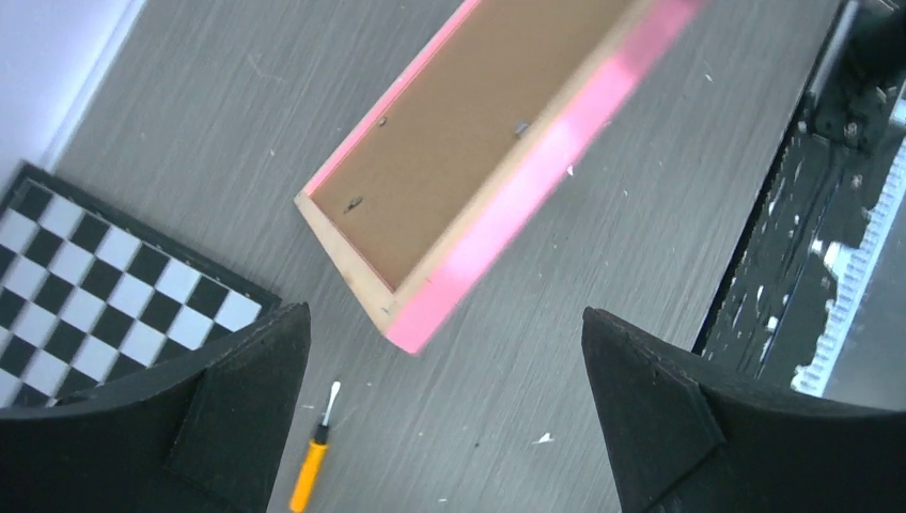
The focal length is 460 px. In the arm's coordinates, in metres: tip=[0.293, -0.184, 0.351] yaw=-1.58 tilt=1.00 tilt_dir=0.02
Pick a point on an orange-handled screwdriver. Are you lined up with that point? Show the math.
Orange-handled screwdriver: at (310, 470)
Going straight down, the gripper lands at: (450, 315)
Gap right in the image ≈ -0.150 m
Gap up in the image ≈ -0.154 m
Image right, in the arm's axes = (cos(yaw), sin(yaw)) = (cos(-1.58), sin(-1.58)) = (-0.009, -1.000)
Image up, in the arm's axes = (-sin(yaw), cos(yaw)) = (1.000, -0.009)
Move = gap right × image right + gap up × image up = -0.150 × (-0.009, -1.000) + (-0.154) × (1.000, -0.009) = (-0.153, 0.151) m
Target = tip + move = (0.293, -0.184) + (-0.153, 0.151) = (0.140, -0.033) m
Distance to move = √((-0.153)² + 0.151²) = 0.215 m
Lined up (within 0.02 m)? 0.215 ≥ 0.02, so no
